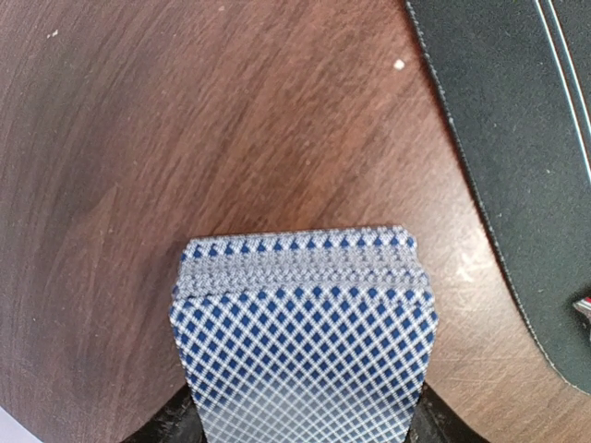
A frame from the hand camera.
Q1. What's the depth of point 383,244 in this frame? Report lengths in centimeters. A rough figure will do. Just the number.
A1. 8

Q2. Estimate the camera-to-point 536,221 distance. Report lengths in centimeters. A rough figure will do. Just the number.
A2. 8

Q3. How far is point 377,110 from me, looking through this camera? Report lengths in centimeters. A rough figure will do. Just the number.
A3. 7

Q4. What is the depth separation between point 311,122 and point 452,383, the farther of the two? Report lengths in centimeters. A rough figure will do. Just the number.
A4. 2

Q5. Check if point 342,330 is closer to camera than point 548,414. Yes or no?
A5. yes

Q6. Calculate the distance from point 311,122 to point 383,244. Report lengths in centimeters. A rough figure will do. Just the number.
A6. 4

